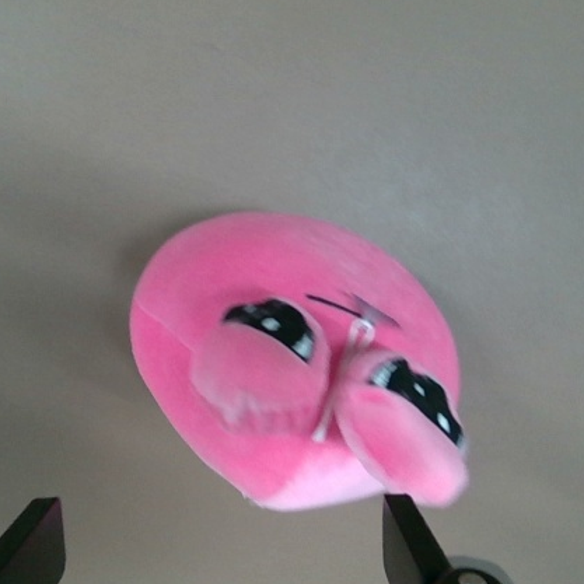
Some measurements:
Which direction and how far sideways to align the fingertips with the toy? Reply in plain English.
In the left-right direction, the toy is displaced from the claw by 2.3 cm to the right.
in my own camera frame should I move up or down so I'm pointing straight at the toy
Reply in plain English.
To be aimed dead at the toy, I should move in my camera view up.
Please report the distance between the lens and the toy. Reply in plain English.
The toy sits 19.1 cm from the camera.
